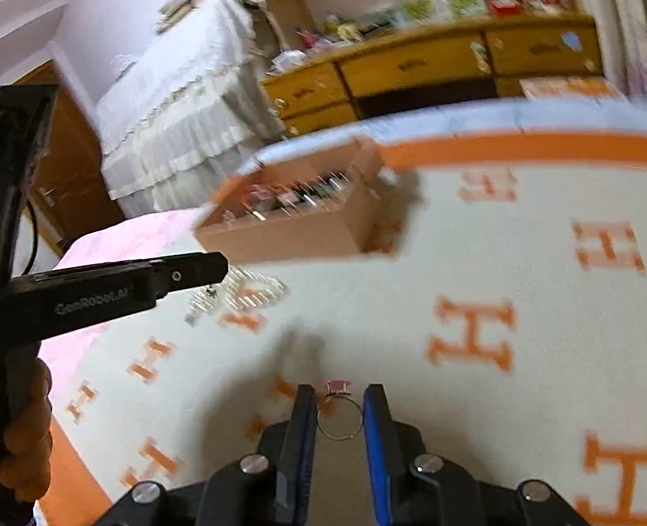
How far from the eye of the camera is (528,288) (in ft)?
0.597

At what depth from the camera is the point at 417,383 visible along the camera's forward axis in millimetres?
170

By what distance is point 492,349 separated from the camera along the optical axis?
0.164 m

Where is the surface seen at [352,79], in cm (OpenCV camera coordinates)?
(9.3, -63.1, 110.1)

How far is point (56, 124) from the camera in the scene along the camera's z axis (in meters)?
2.440

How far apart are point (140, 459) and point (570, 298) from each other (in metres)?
0.301

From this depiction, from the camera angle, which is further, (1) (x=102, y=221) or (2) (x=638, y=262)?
(1) (x=102, y=221)

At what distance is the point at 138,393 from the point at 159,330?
0.073m

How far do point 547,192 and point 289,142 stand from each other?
0.468 meters

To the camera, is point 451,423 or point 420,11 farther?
point 420,11

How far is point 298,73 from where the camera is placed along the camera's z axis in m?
1.163

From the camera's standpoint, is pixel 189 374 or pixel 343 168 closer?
pixel 189 374

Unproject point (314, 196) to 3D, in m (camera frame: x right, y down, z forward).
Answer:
(-0.009, -0.068, 0.364)

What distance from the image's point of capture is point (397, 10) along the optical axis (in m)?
1.268

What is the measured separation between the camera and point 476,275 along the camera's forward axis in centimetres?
20.7

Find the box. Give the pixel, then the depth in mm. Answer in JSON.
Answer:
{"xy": [296, 232], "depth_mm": 278}

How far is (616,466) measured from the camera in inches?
3.58

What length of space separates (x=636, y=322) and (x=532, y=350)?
6.5cm
